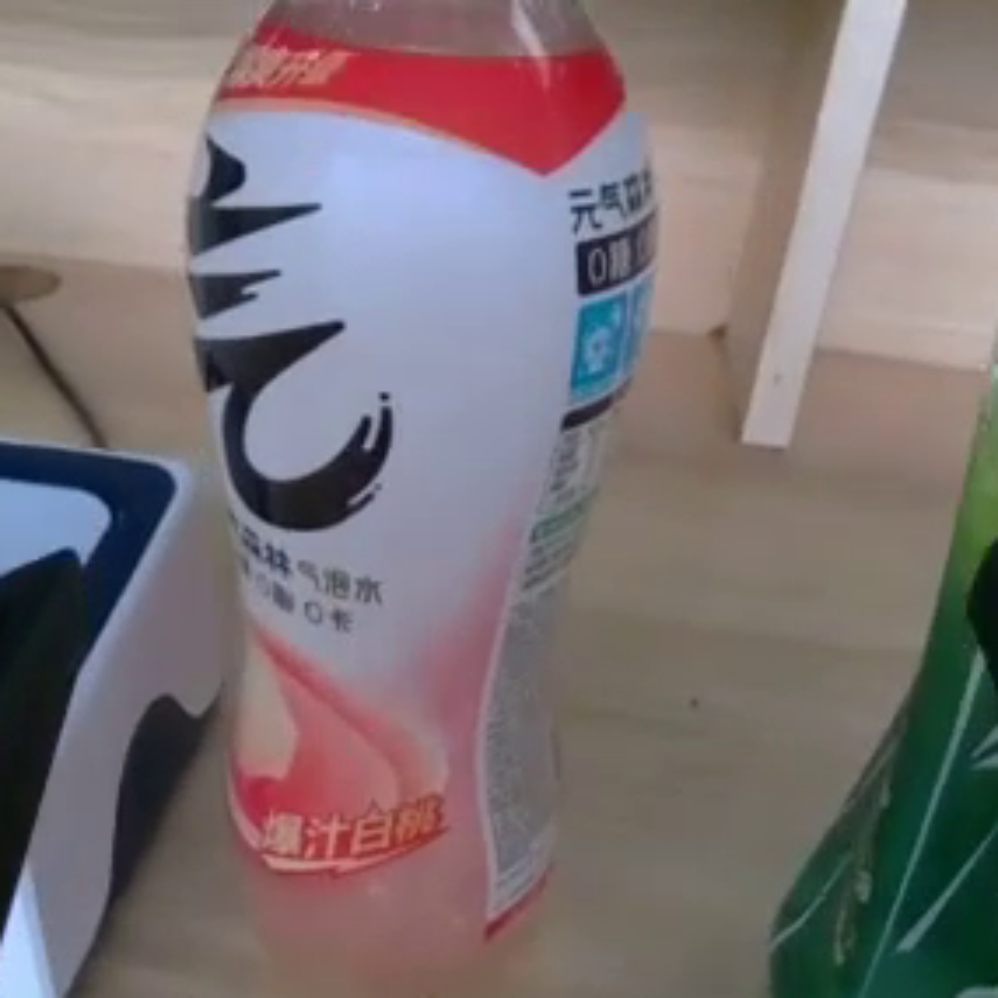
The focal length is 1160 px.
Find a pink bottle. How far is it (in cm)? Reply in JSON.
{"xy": [393, 527], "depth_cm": 15.8}
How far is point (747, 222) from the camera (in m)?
0.48
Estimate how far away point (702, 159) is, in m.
0.47
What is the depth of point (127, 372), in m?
0.46
